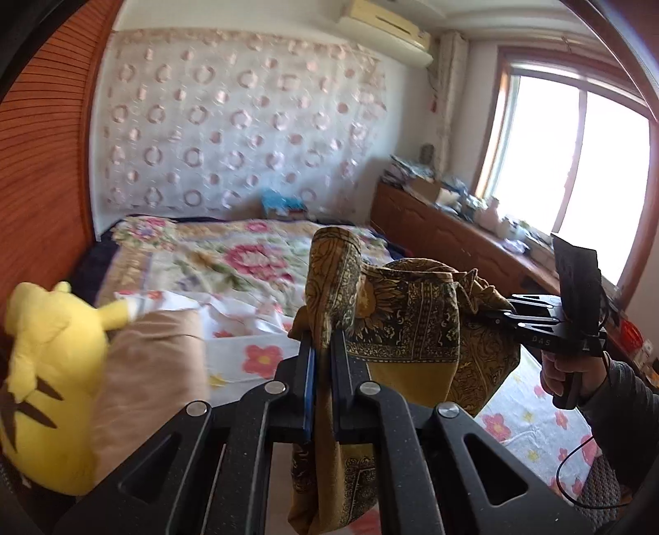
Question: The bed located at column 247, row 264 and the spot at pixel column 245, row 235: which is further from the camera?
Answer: The spot at pixel column 245, row 235.

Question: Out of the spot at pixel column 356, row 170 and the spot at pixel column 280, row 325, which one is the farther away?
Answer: The spot at pixel column 356, row 170.

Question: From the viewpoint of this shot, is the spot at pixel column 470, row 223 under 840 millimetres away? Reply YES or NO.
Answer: NO.

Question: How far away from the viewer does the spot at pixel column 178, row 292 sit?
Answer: Around 679 millimetres.

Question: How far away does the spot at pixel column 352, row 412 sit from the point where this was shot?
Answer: Around 70 millimetres.

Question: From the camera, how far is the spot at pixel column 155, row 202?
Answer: Around 1544 millimetres.

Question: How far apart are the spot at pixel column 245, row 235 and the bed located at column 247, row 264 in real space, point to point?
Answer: Around 260 millimetres.

